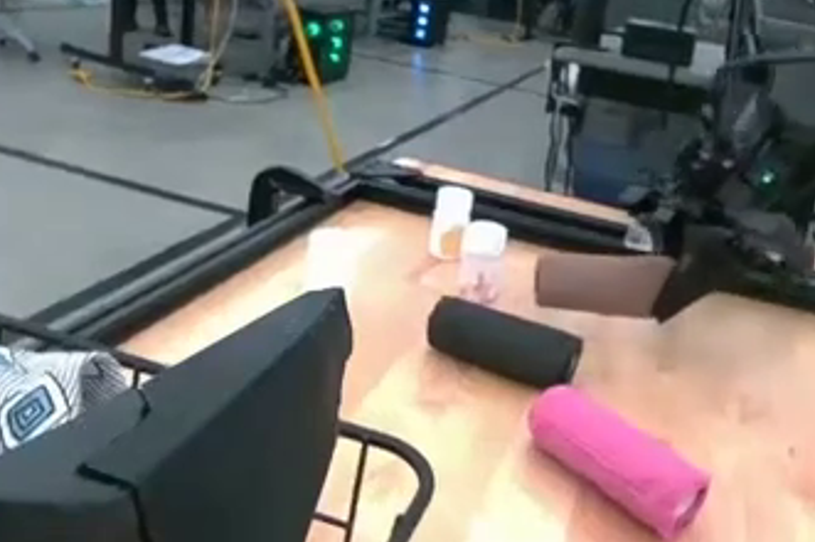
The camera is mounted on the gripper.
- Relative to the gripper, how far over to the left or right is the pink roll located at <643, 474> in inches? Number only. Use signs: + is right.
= 2.0
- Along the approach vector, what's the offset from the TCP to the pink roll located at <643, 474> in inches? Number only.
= 9.6
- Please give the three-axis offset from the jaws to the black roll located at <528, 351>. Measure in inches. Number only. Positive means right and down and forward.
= (-0.4, 9.5, 14.4)
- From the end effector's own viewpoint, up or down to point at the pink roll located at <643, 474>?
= down
